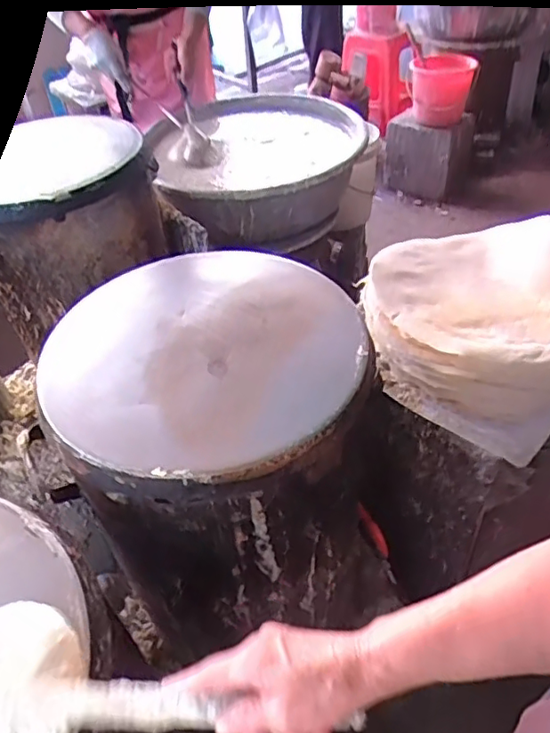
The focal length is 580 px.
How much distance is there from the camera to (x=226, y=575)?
2.267 feet

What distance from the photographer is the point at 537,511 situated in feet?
4.15

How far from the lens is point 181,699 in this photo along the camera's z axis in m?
0.40

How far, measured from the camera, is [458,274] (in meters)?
0.98

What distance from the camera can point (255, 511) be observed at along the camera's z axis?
2.006 ft

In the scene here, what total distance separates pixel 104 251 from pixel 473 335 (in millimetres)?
646

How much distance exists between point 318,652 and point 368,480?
720 millimetres

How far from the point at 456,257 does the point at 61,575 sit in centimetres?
79.8

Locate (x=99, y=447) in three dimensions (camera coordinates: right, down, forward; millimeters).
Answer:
(-175, 81, 582)

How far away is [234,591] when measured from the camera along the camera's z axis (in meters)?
0.72

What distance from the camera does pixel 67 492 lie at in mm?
701

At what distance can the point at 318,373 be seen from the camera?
0.65m

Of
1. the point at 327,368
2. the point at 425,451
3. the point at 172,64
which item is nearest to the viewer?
the point at 327,368

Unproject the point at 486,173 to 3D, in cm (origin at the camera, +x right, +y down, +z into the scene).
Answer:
(79.4, -72.4, 219.4)

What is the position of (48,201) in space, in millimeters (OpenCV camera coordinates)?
(-370, -270, 954)

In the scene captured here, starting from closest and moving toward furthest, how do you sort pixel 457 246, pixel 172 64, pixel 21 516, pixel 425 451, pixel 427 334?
pixel 21 516 → pixel 427 334 → pixel 425 451 → pixel 457 246 → pixel 172 64

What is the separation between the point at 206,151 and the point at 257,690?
4.415ft

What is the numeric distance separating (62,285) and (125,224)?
16.4 cm

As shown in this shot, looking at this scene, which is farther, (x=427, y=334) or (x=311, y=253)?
(x=311, y=253)

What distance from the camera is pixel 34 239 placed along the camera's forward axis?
1003 millimetres

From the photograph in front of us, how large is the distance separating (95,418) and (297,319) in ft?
0.85

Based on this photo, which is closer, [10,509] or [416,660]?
[416,660]
